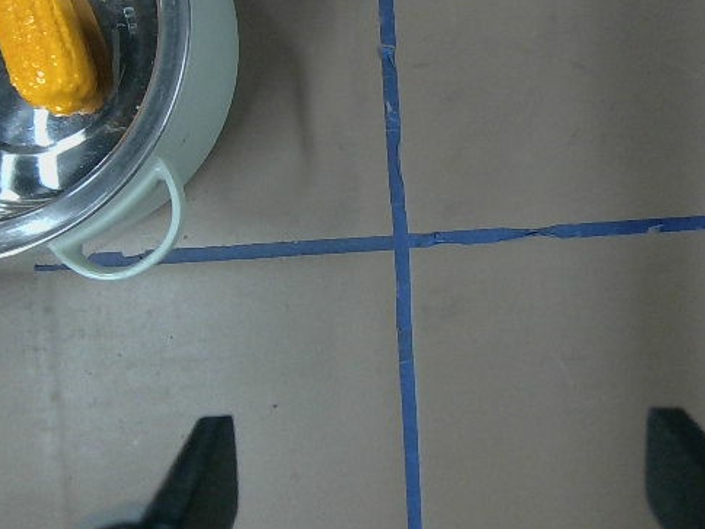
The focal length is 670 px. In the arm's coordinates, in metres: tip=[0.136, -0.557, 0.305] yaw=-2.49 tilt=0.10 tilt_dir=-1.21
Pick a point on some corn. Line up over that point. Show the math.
Corn: pixel (34, 2)
Spot straight below the gripper: (393, 270)
Gap right in the picture ≈ -0.197 m
Gap up in the picture ≈ 0.162 m
Picture right, in the arm's axes = (cos(yaw), sin(yaw)) = (cos(-2.49), sin(-2.49)) = (-0.795, -0.606)
Picture up, in the arm's axes = (-sin(yaw), cos(yaw)) = (0.606, -0.795)
Move = gap right × picture right + gap up × picture up = -0.197 × (-0.795, -0.606) + 0.162 × (0.606, -0.795) = (0.255, -0.009) m
Target = tip + move = (0.136, -0.557) + (0.255, -0.009) = (0.391, -0.566) m
Distance to move = √(0.255² + (-0.009)²) = 0.255 m
Already lined up (within 0.02 m)? 0.255 ≥ 0.02, so no
